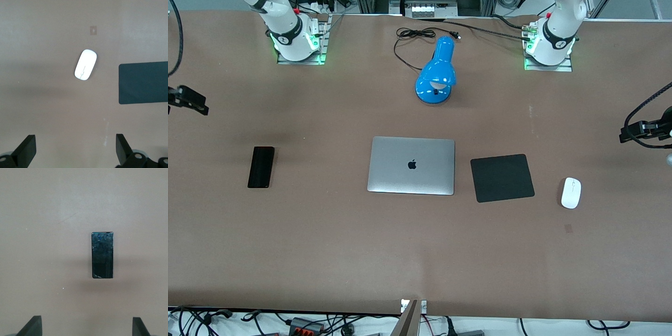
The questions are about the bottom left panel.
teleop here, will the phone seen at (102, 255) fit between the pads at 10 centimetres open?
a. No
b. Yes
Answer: b. Yes
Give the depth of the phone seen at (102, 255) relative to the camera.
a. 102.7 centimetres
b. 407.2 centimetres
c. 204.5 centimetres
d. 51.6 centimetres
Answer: d. 51.6 centimetres
